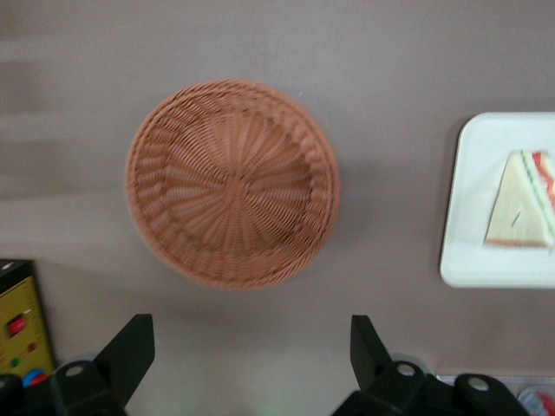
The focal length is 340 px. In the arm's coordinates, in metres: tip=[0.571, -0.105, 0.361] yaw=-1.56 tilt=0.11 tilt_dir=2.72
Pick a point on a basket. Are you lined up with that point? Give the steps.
Basket: at (234, 172)
Spot straight below the gripper: (281, 185)
Gap right in the picture ≈ -0.069 m
Gap up in the picture ≈ 0.020 m
Picture right, in the arm's axes = (cos(yaw), sin(yaw)) = (cos(-1.56), sin(-1.56)) = (0.011, -1.000)
Picture up, in the arm's axes = (-sin(yaw), cos(yaw)) = (1.000, 0.011)
Move = gap right × picture right + gap up × picture up = -0.069 × (0.011, -1.000) + 0.020 × (1.000, 0.011) = (0.019, 0.069) m
Target = tip + move = (0.571, -0.105) + (0.019, 0.069) = (0.590, -0.036) m
Length of the move = √(0.019² + 0.069²) = 0.072 m
Lined up (within 0.02 m)? 0.072 ≥ 0.02, so no
